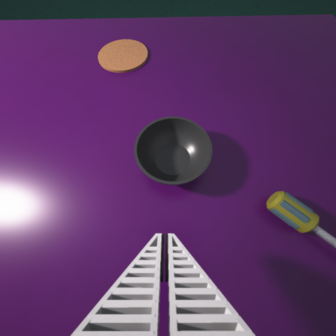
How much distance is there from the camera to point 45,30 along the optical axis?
1.063ft

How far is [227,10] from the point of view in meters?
1.99

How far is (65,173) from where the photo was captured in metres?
0.20

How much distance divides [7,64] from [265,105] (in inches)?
17.42

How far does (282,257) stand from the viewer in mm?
157

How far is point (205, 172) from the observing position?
0.20 meters

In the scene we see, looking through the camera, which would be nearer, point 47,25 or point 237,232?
point 237,232

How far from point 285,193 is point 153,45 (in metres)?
0.33

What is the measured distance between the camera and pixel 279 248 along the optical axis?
6.33 inches

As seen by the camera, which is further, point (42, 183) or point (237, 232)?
point (42, 183)

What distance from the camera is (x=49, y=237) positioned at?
6.61 inches

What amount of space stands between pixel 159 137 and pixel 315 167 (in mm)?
195

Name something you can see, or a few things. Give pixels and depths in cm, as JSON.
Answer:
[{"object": "screwdriver", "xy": [297, 215], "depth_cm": 15.0}, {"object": "bowl", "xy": [173, 150], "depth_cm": 20.3}, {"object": "coaster", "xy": [123, 56], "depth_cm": 28.1}]

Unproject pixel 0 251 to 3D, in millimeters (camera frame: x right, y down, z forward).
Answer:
(-172, 86, 163)

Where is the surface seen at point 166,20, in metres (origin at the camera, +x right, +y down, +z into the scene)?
(-0.003, -0.310, 0.333)

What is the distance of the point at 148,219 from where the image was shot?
17.4cm

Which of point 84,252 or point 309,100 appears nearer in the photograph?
point 84,252

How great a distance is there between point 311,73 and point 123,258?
38.8 cm
